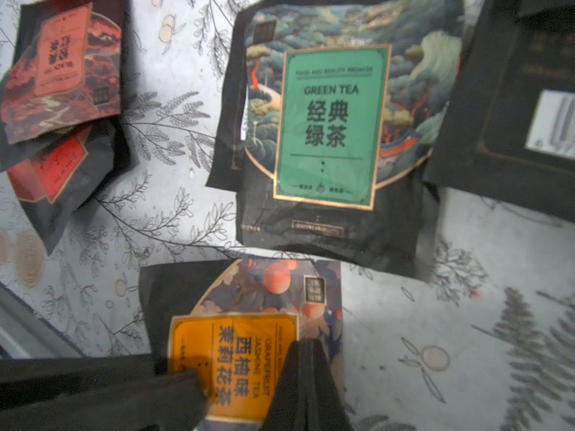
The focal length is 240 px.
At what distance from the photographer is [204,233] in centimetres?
12.2

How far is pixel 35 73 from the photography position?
149 millimetres

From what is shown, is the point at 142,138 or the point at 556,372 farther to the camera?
the point at 142,138

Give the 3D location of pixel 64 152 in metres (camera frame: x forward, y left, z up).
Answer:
(0.150, 0.129, 0.034)

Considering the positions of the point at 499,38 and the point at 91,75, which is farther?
the point at 91,75

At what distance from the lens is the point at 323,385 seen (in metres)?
0.068

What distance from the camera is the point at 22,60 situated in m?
0.155

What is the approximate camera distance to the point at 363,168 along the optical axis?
8.2cm

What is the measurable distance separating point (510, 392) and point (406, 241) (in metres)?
0.054

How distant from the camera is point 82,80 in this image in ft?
0.451

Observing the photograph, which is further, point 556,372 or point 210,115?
point 210,115

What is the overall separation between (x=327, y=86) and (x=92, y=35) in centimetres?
14.1

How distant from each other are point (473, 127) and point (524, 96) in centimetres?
1.4

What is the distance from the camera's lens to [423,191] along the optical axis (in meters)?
0.076

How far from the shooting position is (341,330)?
0.093 metres

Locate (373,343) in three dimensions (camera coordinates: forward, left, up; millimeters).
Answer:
(88, -33, -45)

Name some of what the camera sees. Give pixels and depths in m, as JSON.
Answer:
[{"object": "orange-labelled tea bag", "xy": [239, 335], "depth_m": 0.099}]
